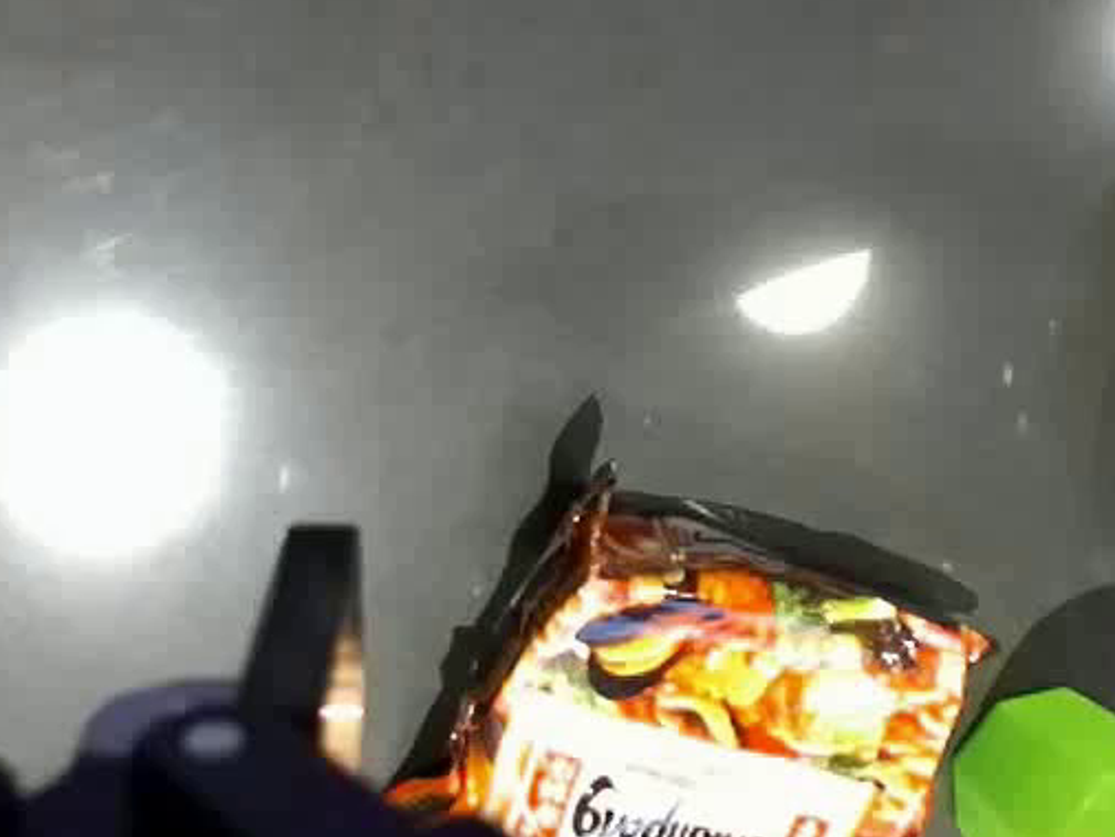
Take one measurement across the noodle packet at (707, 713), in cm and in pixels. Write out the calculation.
Real size: about 15.8 cm
Edge pixels: (491, 608), (925, 819)
Size in the image = sqrt((925 - 491)^2 + (819 - 608)^2) = 483 px
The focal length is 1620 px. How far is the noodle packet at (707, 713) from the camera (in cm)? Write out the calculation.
Depth = focal length * real size / size in the image = 1620 * 15.8 / 483 = 53.0 cm
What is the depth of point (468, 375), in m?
0.489
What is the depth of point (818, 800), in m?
0.517
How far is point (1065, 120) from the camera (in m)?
0.507
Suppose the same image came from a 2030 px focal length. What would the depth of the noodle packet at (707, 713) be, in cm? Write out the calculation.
Depth = focal length * real size / size in the image = 2030 * 15.8 / 483 = 66.4 cm
